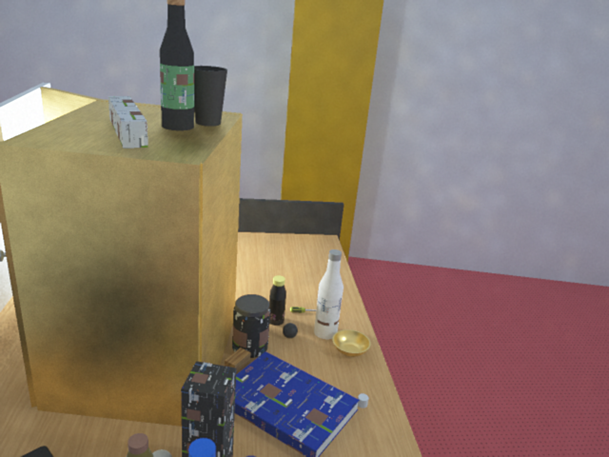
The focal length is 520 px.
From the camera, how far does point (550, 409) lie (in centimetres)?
224.1

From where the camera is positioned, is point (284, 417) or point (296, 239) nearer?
point (284, 417)

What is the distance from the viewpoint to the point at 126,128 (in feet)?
2.689

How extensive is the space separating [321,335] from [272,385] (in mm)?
242

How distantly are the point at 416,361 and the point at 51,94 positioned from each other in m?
1.933

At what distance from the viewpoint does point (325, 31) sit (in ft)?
8.427

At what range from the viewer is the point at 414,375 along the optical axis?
236.9 cm

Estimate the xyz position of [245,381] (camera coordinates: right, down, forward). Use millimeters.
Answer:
(-126, 324, 1100)

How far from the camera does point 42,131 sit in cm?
87.7

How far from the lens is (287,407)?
1043 millimetres

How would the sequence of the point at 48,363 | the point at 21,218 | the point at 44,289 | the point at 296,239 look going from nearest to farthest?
1. the point at 21,218
2. the point at 44,289
3. the point at 48,363
4. the point at 296,239

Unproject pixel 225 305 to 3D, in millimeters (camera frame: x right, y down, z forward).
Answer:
(-178, 174, 1176)

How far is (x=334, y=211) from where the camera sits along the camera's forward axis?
183.6cm

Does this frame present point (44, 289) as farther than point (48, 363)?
No

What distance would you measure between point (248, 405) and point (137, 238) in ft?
1.380

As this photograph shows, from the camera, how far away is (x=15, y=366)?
112.0cm

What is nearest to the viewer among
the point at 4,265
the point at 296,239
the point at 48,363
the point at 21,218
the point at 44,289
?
the point at 21,218

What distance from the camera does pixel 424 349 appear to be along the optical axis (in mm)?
2552

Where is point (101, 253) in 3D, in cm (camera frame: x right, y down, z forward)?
(-33.7, 4.2, 86.1)

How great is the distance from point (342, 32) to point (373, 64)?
22.7cm

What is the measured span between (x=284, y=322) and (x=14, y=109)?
0.887 metres

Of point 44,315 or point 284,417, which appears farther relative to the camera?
point 284,417

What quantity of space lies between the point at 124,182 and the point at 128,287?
7.46 inches
